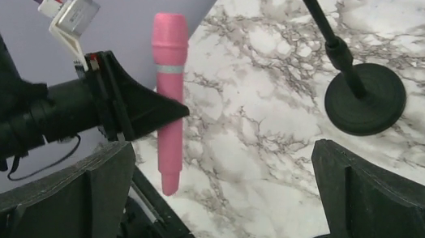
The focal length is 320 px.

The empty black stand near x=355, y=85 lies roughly 31.5 cm from the fingertips.
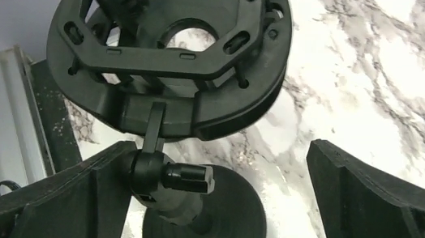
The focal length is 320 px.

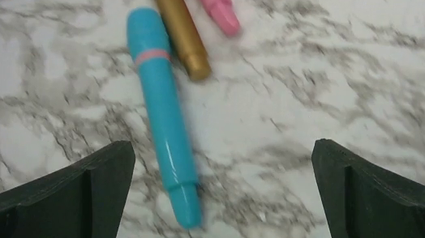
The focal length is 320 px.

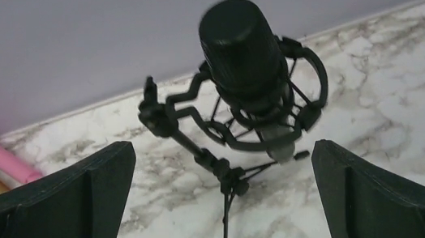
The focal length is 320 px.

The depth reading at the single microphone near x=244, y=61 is 17.9 cm.
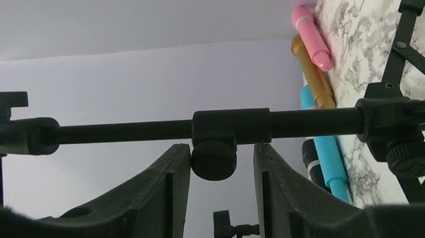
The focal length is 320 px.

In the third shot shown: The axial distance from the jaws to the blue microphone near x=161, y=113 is 10.7 cm.
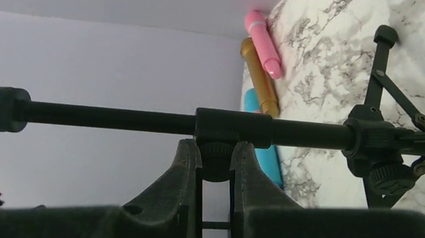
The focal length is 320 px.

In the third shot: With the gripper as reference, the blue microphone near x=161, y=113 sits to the left.
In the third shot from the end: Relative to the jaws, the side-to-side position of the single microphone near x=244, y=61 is 1.1 cm right.
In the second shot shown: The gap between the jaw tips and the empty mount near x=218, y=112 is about 2.8 cm.
